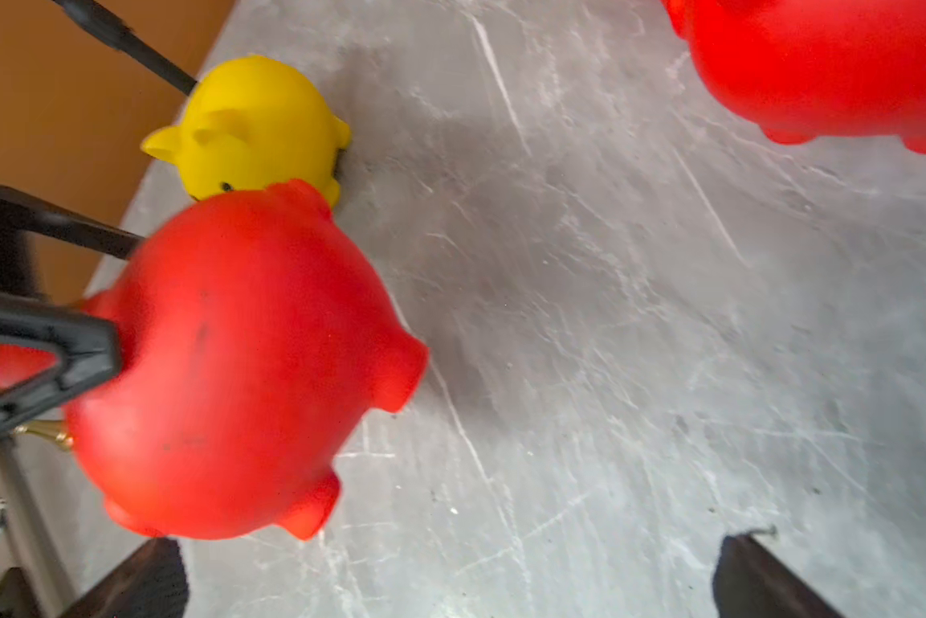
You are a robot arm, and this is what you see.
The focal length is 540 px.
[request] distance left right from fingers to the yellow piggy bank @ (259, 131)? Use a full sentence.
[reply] In the left-right direction, the yellow piggy bank @ (259, 131) is displaced from the claw by 125 mm to the left.
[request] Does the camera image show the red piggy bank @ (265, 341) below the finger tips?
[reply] No.
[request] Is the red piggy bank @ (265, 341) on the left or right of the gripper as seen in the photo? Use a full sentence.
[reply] From the hand's current position, the red piggy bank @ (265, 341) is to the left.
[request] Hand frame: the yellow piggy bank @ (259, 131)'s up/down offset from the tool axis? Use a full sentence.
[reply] In the gripper frame, the vertical correction needed to align with the yellow piggy bank @ (259, 131) is 1 mm up.
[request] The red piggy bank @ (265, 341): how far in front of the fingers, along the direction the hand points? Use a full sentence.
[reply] Counting only the direction the gripper points, the red piggy bank @ (265, 341) is ahead of the jaw tips by 72 mm.
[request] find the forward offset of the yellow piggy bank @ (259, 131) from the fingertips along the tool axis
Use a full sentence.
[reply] For the fingertips to be even with the yellow piggy bank @ (259, 131), the arm must advance 282 mm.
